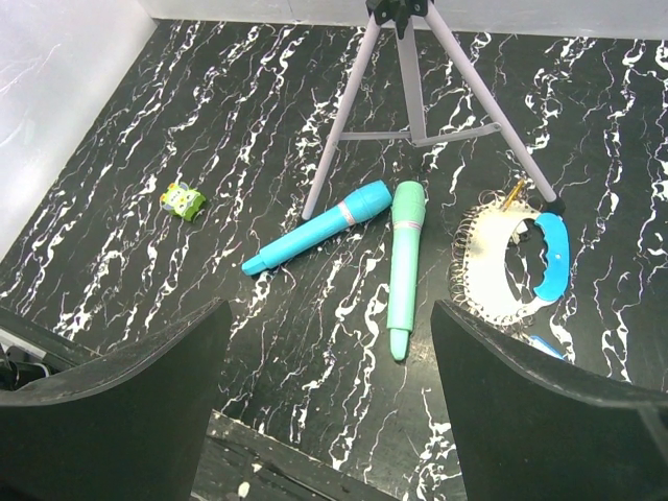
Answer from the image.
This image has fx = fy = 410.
Looking through the camera, point [592, 69] is about 60 cm away.
Given point [310, 254] and point [471, 356], the farther one from the lens is point [310, 254].
The straight-line distance between point [592, 69] and point [312, 413] is 63 cm.
The photo places point [629, 368] at a depth of 44 cm.
